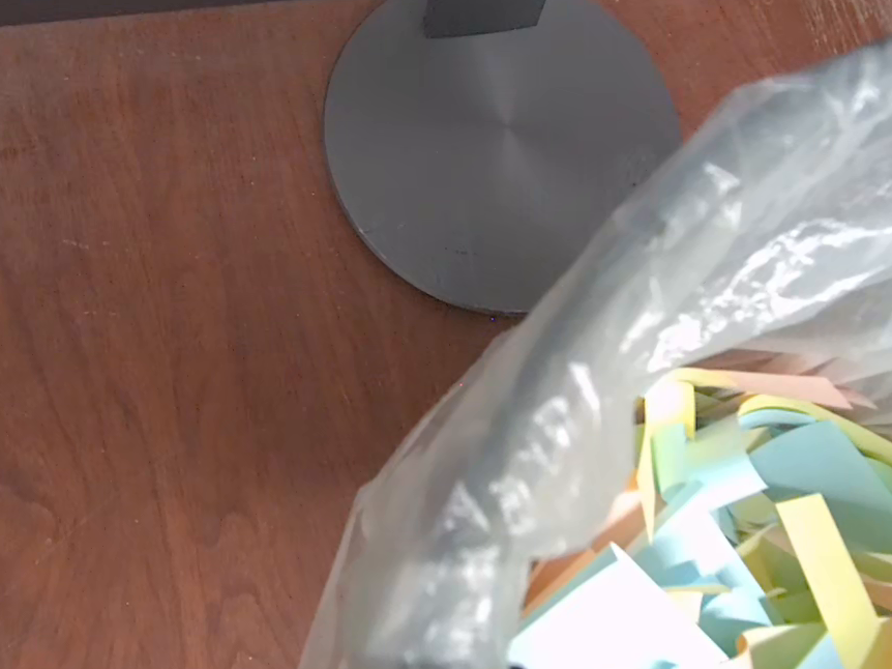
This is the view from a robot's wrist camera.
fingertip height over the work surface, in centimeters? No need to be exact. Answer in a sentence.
The drop is 23 cm.
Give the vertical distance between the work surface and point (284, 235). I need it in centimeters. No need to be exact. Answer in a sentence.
Its height is 0 cm.
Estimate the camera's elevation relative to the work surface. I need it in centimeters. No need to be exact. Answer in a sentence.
The camera is at 33 cm.
